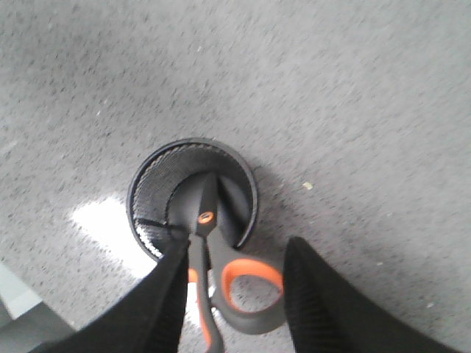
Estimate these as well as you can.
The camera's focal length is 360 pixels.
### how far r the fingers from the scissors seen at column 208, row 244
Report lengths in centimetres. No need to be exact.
10

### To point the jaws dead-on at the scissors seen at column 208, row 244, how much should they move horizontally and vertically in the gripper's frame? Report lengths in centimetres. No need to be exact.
left by 2, then down by 4

